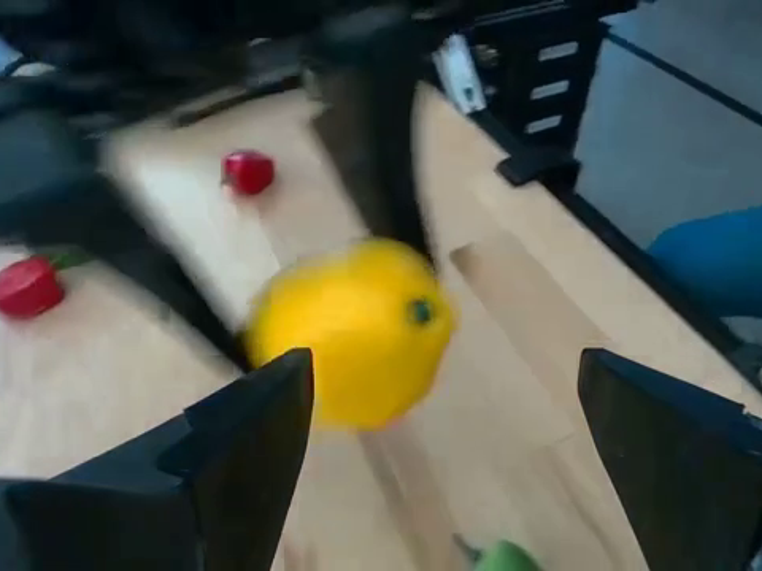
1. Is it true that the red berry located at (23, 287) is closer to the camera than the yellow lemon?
No.
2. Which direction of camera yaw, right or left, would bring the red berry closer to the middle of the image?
Left.
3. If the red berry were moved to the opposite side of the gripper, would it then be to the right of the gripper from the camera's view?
Yes.
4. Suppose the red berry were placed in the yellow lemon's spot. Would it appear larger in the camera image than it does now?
Yes.
